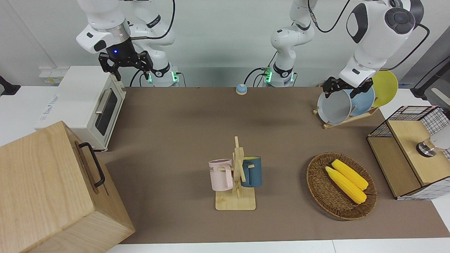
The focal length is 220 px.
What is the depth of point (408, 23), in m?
0.508
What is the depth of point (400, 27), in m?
0.508
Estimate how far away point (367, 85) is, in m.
0.744
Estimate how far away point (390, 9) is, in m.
0.522
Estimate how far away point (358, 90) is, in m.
0.772
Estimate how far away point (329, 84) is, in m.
0.746
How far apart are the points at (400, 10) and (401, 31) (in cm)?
5.5
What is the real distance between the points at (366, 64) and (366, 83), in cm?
15.8
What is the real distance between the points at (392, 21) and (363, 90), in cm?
30.0
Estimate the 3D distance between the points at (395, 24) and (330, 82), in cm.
25.4
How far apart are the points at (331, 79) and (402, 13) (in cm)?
25.7
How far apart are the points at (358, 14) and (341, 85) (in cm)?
23.2
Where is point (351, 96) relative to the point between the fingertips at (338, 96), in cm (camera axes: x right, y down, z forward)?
4.4, 0.4, -1.1
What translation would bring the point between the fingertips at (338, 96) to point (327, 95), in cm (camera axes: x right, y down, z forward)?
-4.9, 0.0, -1.8
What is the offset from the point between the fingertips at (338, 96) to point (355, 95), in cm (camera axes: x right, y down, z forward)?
4.7, 0.0, -2.9
